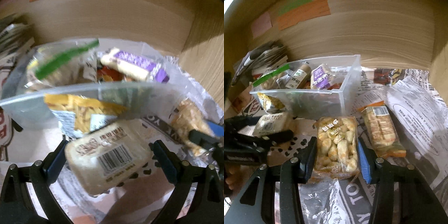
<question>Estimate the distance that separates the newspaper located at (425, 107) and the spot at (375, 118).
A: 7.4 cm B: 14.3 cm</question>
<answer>B</answer>
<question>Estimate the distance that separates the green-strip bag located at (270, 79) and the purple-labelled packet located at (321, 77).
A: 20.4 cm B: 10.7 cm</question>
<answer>B</answer>
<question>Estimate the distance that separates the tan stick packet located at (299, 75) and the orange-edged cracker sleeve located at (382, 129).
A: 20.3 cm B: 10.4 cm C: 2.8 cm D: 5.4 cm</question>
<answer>A</answer>
